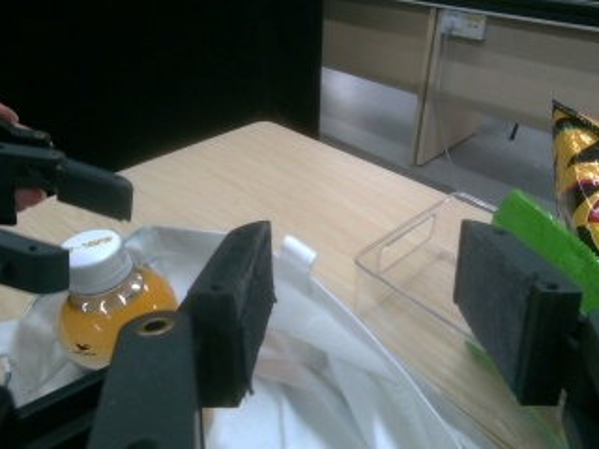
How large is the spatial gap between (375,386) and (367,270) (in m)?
0.089

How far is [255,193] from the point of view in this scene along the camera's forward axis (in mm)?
546

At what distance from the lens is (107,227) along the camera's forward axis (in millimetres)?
497

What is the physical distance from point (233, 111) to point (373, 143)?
795 millimetres

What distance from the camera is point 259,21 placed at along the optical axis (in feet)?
4.674

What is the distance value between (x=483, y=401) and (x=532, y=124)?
4.655 feet

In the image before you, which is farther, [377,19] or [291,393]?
[377,19]

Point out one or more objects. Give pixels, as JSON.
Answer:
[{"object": "clear tray", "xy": [420, 253]}]

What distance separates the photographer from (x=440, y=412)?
0.288m

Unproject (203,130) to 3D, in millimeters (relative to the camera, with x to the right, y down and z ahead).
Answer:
(-341, -338, 1483)

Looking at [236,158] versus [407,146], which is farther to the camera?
[407,146]

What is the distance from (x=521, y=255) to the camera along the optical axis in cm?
7.8

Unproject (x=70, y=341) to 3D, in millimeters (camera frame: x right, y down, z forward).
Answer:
(-111, 57, 206)

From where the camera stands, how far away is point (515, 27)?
131.4cm

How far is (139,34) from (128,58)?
3.02 inches

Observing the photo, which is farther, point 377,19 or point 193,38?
point 377,19

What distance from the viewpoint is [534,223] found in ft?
0.728

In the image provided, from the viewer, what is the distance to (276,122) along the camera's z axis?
5.383 ft
